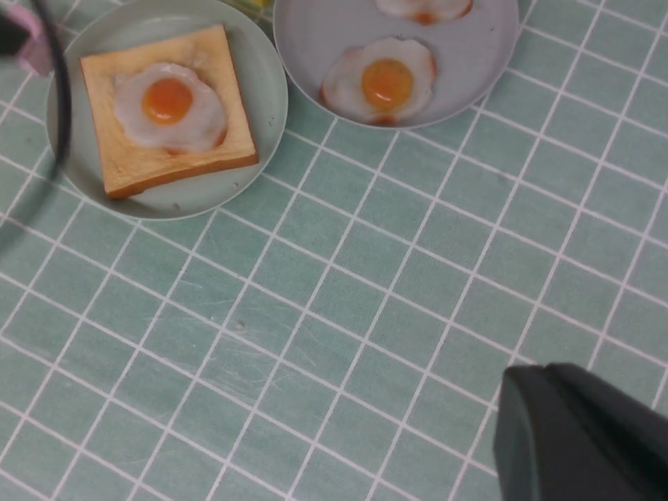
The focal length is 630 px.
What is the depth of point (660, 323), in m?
0.444
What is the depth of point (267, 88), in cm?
50.0
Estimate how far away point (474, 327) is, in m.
0.453
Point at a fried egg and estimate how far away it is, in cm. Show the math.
Position in the image: (380, 75)
Edges: (326, 74), (432, 86)
Size in pixels = sqrt((432 - 326)**2 + (86 - 74)**2) = 107 px
Real size ~ 8.2 cm
Distance = focal length * real size / size in pixels = 630 * 8.2 / 107 = 48.3 cm
